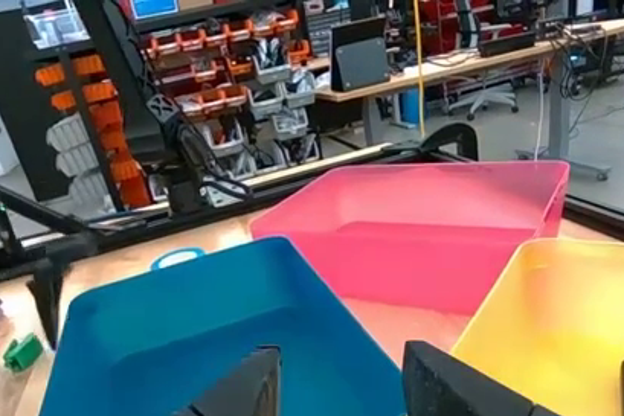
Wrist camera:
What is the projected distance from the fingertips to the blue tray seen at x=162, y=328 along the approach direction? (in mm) about 293 mm
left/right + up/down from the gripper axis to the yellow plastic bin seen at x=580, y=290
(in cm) 18.0 cm right / 6.5 cm down
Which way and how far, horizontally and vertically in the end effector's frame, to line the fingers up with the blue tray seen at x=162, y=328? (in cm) 12.4 cm left / 13.7 cm down
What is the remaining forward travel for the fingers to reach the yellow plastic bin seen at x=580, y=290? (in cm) about 20.5 cm
